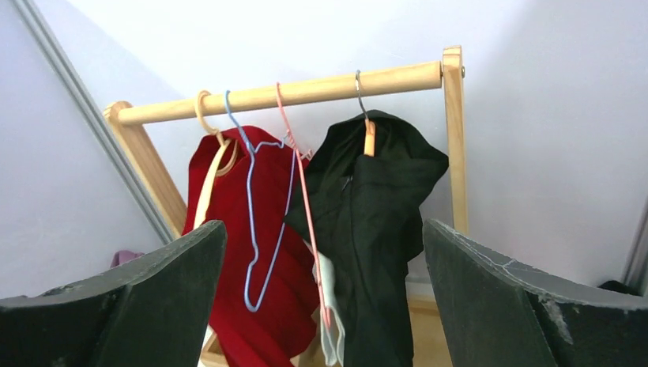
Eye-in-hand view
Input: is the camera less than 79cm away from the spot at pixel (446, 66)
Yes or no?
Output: Yes
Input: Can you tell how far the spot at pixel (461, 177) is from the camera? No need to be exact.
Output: ~40cm
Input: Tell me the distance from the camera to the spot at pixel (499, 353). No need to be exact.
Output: ~8cm
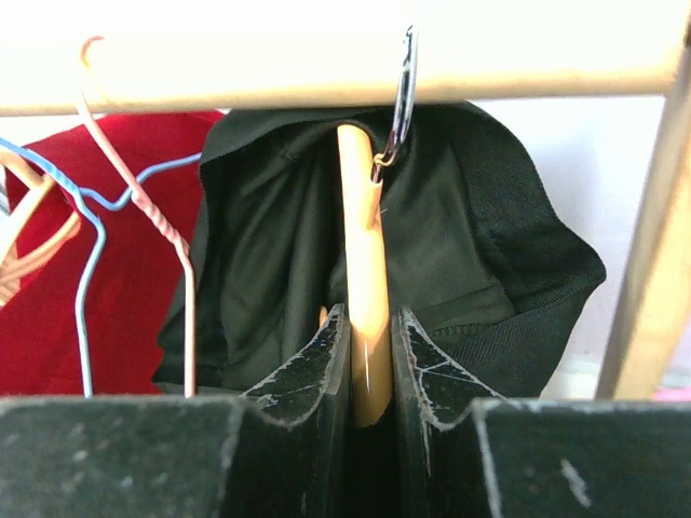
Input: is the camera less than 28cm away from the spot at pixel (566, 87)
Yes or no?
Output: Yes
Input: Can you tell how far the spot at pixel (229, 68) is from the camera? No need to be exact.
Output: ~16cm
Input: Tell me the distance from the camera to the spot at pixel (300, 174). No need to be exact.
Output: ~19cm
